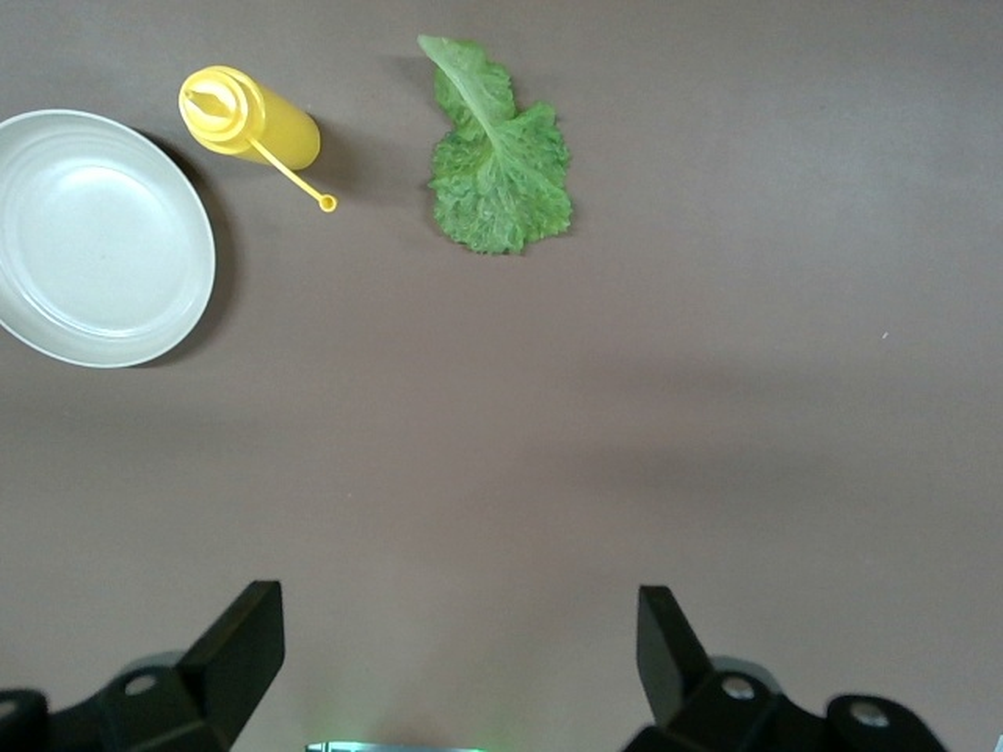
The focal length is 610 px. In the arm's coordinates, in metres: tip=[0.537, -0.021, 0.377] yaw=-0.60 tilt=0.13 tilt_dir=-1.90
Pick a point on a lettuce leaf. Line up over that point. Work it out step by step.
Lettuce leaf: pixel (499, 165)
Where the gripper would land: (473, 345)
Error right in the image ~ 0.025 m
Error up in the image ~ 0.146 m
Image right, in the arm's axes = (cos(yaw), sin(yaw)) = (cos(-0.60), sin(-0.60)) = (0.825, -0.565)
Image up, in the arm's axes = (-sin(yaw), cos(yaw)) = (0.565, 0.825)
Move = error right * image right + error up * image up = 0.025 * (0.825, -0.565) + 0.146 * (0.565, 0.825) = (0.103, 0.106) m
Goal = tip + move = (0.537, -0.021) + (0.103, 0.106) = (0.640, 0.085) m
Distance to move = sqrt(0.103**2 + 0.106**2) = 0.148 m
Already lined up (within 0.02 m)? 0.148 >= 0.02, so no
